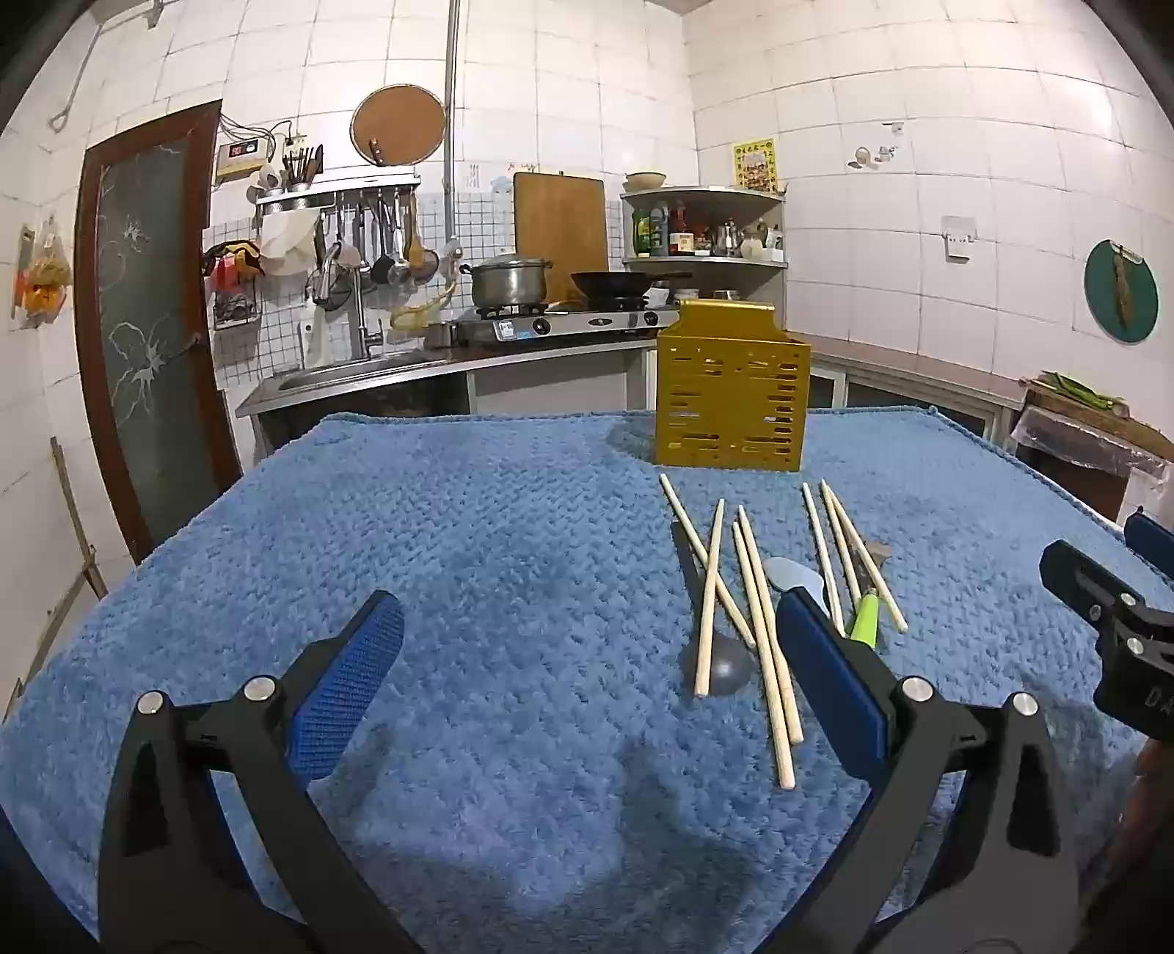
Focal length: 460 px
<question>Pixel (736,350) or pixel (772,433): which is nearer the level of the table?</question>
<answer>pixel (772,433)</answer>
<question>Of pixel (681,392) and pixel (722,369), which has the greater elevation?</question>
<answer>pixel (722,369)</answer>
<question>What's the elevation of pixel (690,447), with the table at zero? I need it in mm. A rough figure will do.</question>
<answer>roughly 19 mm</answer>
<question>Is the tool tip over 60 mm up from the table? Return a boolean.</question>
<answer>true</answer>
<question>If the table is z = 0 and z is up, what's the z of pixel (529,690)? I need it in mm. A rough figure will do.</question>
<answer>roughly 0 mm</answer>
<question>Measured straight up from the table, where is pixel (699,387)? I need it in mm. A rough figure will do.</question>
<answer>roughly 78 mm</answer>
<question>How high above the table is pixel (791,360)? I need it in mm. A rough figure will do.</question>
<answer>roughly 110 mm</answer>
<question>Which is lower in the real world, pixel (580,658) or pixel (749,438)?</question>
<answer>pixel (580,658)</answer>
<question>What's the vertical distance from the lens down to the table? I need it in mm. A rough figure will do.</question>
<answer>roughly 174 mm</answer>
